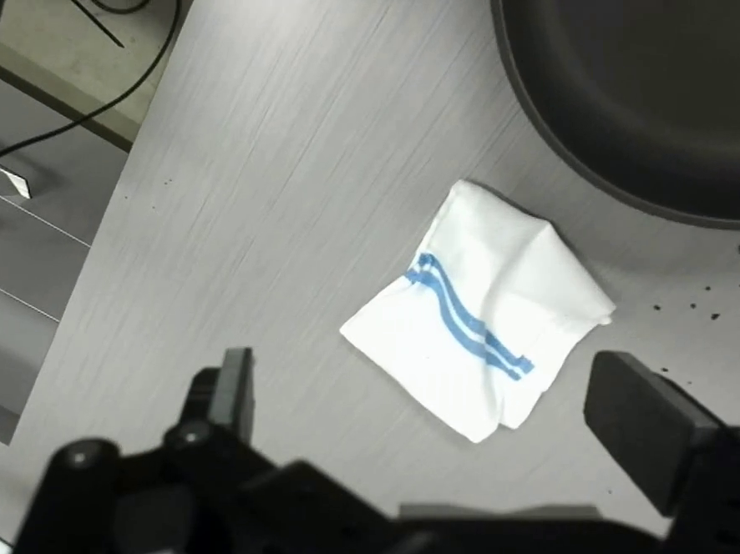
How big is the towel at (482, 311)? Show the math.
Physical size ≈ 14.8 cm
Edge pixels: (415, 253), (556, 375)
Size in pixels = √((556 − 415)² + (375 − 253)²) = 186 px
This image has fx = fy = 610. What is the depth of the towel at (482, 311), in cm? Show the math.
Distance from the camera = focal length × physical size ÷ size in pixels = 610 × 14.8 ÷ 186 = 48.5 cm
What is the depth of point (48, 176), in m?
1.114
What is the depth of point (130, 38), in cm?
128.6
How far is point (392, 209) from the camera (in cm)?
44.1
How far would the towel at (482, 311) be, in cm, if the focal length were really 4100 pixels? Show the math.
Distance from the camera = focal length × physical size ÷ size in pixels = 4100 × 14.8 ÷ 186 = 326.2 cm
